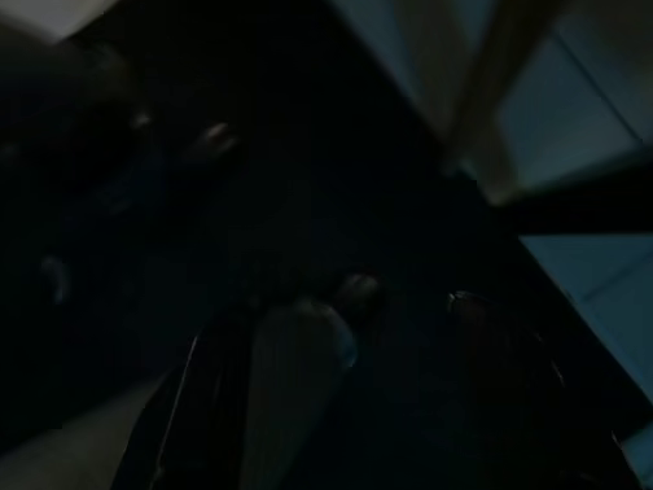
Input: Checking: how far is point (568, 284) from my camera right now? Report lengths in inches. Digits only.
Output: 25.3
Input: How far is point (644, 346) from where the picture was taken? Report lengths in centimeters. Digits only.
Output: 62.8
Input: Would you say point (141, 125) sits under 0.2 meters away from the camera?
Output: no
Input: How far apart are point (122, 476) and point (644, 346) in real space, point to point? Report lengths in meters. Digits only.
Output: 0.695
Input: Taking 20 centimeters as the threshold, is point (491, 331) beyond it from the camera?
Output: no
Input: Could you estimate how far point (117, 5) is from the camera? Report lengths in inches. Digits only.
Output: 29.5
